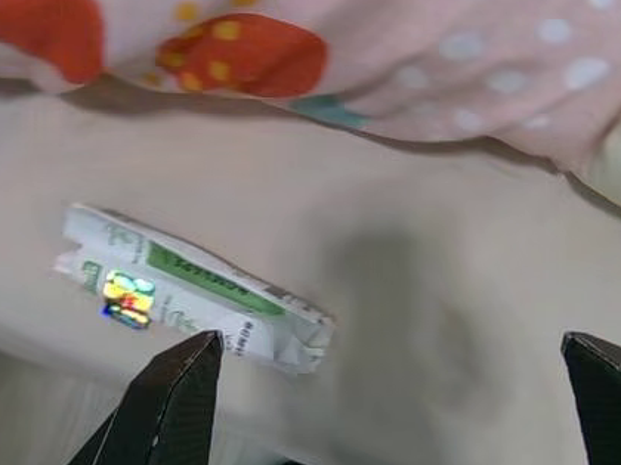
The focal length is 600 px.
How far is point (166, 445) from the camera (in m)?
0.080
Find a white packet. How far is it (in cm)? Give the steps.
Pixel: (271, 326)
Endpoints: (63, 234), (324, 349)
Apparent size = sqrt((324 - 63)^2 + (349 - 234)^2) = 285 px
Physical size: about 13.1 cm
Depth = focal length * physical size / apparent size = 600 * 13.1 / 285 = 27.6 cm
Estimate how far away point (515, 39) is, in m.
0.211
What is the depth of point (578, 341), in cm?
10.8
